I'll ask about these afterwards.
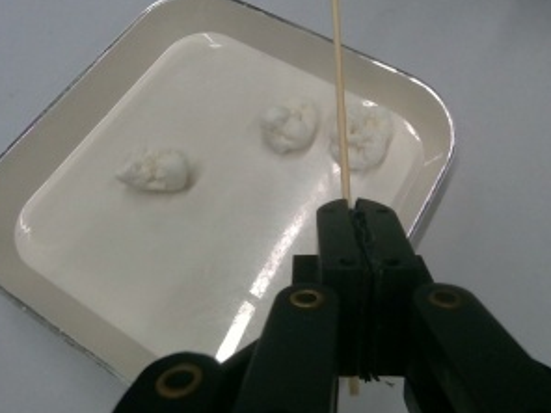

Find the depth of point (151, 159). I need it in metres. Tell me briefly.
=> Along the camera's viewing axis, point (151, 159) is 0.164 meters out.
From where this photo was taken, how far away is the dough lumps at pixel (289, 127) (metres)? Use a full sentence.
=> The scene depth at the dough lumps at pixel (289, 127) is 0.163 meters.
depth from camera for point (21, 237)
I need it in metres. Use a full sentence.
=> In this image, the depth of point (21, 237) is roughly 0.168 meters.
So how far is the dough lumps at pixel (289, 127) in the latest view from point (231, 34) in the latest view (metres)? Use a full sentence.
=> Measured in 3D, the distance from the dough lumps at pixel (289, 127) in the latest view to point (231, 34) in the latest view is 0.066 meters.
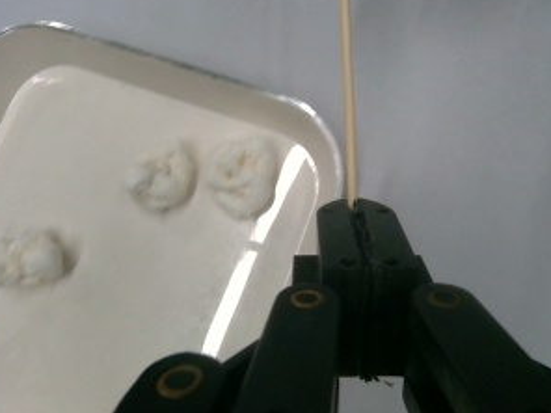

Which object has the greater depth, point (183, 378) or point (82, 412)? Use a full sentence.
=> Seen from the camera, of point (183, 378) and point (82, 412) the further one is point (82, 412).
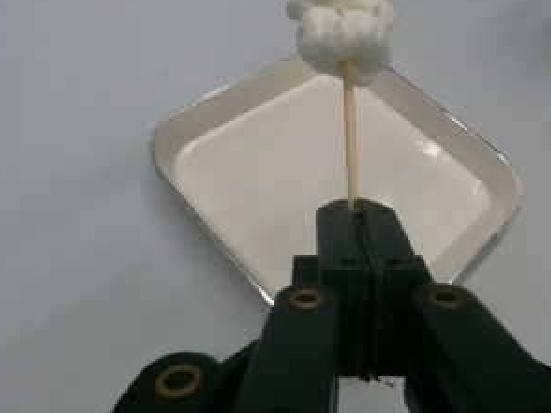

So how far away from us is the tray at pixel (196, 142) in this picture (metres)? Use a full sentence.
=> Relative to the camera, the tray at pixel (196, 142) sits at a depth of 0.216 meters.
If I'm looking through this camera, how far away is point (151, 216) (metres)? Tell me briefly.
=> Point (151, 216) appears at a camera distance of 0.193 meters.
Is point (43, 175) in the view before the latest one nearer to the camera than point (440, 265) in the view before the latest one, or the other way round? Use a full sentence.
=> Between point (440, 265) in the view before the latest one and point (43, 175) in the view before the latest one, the one that comes first in depth is point (440, 265) in the view before the latest one.
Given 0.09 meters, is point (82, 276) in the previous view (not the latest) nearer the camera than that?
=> No
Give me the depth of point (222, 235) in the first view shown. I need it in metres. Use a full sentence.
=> From where the picture was taken, point (222, 235) in the first view shown is about 0.161 meters away.
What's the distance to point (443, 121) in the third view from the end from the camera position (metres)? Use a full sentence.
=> The camera sees point (443, 121) in the third view from the end at a depth of 0.154 meters.
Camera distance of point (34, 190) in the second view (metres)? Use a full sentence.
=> Point (34, 190) in the second view is at a depth of 0.166 meters.
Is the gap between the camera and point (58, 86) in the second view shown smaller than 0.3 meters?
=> Yes
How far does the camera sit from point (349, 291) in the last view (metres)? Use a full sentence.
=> The photo places point (349, 291) in the last view at a depth of 0.078 meters.
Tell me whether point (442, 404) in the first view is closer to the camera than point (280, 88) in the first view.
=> Yes
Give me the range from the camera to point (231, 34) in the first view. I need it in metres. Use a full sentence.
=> The scene depth at point (231, 34) in the first view is 0.196 meters.
